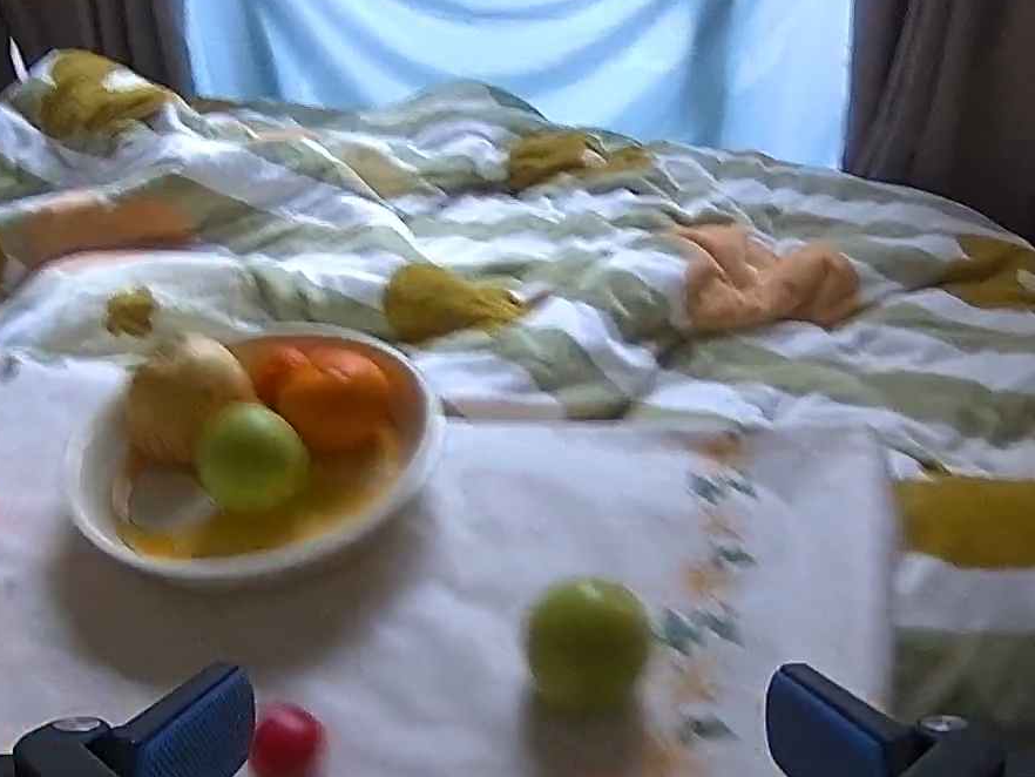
Q: Which way would a fan aimed from the green apple located at (x=588, y=642) at the small red fruit located at (x=288, y=740) push the air, left or right as seen by the camera?
A: Left
Q: Which side of the small red fruit located at (x=288, y=740) would I tap, right or left as seen in the image, to move it farther from the green apple located at (x=588, y=642)?
A: Right
Q: To back away from the yellow pear located at (x=185, y=399), should the gripper move toward the left or right side of the image?
A: Right
